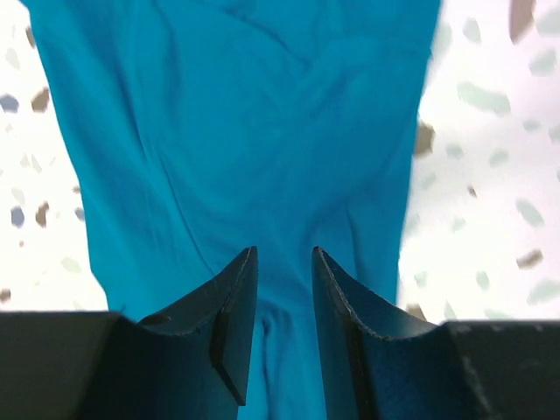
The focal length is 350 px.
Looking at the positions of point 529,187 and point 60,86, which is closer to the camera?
point 529,187

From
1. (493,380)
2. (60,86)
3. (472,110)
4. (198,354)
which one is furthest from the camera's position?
(60,86)

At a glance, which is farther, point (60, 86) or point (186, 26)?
point (60, 86)

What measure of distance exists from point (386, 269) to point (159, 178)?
157 mm

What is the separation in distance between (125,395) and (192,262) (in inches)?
7.93

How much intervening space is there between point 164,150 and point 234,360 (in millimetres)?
170

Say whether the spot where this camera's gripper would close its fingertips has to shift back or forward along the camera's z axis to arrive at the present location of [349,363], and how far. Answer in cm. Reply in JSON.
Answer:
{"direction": "back", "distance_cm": 8.7}

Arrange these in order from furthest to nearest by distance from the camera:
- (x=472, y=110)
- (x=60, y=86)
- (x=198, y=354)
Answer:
(x=60, y=86)
(x=472, y=110)
(x=198, y=354)

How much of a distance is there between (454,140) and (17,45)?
0.939 feet

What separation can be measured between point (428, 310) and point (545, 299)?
0.07 metres

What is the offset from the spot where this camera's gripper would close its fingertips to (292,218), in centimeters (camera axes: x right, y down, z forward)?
(0.5, -1.6, 6.8)

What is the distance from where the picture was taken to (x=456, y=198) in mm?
202

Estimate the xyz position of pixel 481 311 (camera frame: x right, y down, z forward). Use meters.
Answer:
(0.121, 0.059, 0.212)

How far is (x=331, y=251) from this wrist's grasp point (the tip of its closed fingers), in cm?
7.4

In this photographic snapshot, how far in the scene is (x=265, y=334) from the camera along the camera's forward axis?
0.23 meters

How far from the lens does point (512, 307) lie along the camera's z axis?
0.684 feet

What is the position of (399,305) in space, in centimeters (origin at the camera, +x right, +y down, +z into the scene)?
(7.2, 5.8, 21.9)

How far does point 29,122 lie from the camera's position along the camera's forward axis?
0.24 m

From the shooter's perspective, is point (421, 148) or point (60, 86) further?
point (60, 86)

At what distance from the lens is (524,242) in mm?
200

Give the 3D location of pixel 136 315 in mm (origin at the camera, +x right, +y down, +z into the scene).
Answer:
(-110, 73, 248)

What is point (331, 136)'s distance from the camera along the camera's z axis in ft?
0.67

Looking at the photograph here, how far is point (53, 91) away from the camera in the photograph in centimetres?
22.5

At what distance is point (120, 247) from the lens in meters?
0.24

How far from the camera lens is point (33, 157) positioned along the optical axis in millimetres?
242

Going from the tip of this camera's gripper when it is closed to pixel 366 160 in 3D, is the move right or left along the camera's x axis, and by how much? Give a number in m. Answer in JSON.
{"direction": "right", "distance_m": 0.048}

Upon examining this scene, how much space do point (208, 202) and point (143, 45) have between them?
0.10 metres
